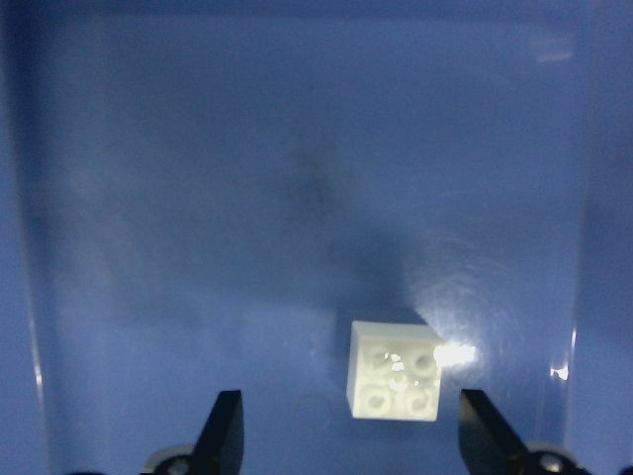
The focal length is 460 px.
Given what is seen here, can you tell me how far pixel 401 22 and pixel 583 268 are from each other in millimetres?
127

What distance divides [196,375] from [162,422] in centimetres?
2.5

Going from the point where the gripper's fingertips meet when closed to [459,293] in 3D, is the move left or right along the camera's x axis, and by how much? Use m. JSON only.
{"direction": "right", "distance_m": 0.047}

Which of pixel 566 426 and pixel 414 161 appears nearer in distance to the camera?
pixel 414 161

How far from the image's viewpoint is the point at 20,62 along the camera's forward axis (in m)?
0.166

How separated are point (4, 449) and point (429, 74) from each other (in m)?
0.218

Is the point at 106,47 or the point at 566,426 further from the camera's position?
the point at 566,426

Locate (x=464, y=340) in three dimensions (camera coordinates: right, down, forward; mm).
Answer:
(62, 45, 197)

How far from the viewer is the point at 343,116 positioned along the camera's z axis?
7.11 inches

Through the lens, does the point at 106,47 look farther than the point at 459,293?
No

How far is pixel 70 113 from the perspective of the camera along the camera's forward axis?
17.4 centimetres

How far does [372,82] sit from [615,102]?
9.7 cm

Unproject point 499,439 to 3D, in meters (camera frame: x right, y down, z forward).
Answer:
(0.046, 0.052, 0.118)

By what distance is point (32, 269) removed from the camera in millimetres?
172

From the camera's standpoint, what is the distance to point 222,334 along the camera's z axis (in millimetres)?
190

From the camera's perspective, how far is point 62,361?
18.5 centimetres

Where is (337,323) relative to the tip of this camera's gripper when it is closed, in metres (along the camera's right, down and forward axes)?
(-0.005, -0.022, 0.032)

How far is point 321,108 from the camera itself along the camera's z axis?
18.0 centimetres

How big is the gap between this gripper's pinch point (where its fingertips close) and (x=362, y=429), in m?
0.048

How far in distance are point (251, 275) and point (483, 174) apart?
0.103 m

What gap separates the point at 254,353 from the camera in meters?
0.192

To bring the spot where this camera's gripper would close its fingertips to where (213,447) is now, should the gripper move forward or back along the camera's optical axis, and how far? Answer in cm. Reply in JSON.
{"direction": "back", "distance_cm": 4.5}

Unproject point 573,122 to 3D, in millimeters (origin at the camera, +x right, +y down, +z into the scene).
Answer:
(103, -47, 186)

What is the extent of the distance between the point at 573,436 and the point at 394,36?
0.624ft

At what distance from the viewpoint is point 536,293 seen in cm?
19.6
